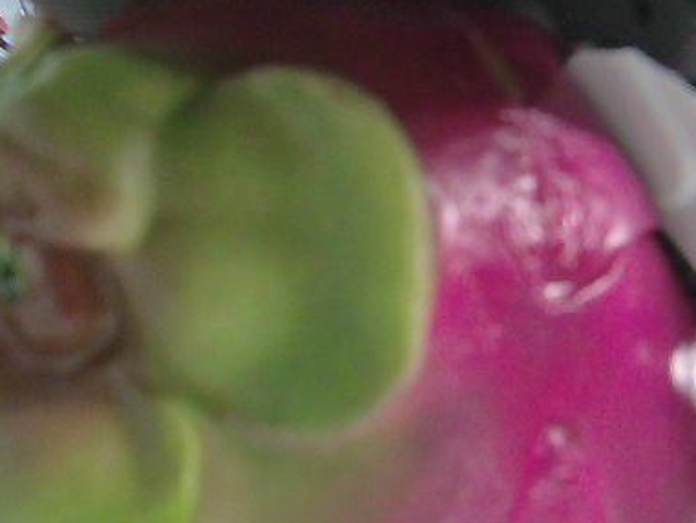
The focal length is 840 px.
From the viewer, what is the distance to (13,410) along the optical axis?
0.264 ft

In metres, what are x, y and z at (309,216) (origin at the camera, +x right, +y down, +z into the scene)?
(-0.004, -0.004, 0.077)

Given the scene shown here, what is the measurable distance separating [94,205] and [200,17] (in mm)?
22

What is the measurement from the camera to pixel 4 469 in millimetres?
79

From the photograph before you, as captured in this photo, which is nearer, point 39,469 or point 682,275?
point 39,469

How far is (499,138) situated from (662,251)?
0.026 meters

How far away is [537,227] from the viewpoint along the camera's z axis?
8.5 centimetres

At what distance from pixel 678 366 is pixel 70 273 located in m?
0.069

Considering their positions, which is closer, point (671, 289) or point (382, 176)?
point (382, 176)

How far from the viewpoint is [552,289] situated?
0.287 feet

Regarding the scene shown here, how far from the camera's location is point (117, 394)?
81 mm

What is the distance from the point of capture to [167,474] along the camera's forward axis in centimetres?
7.8

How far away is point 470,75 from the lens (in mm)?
85

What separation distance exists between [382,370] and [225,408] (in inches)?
0.61

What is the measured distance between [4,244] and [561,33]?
0.060 m

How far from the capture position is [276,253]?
7.7cm

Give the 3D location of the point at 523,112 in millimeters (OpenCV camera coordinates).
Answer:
(17, -15, 86)

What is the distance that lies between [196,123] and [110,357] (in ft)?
0.080

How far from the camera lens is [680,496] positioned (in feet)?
0.352

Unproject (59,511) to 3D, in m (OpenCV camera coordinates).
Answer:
(-0.027, 0.024, 0.078)
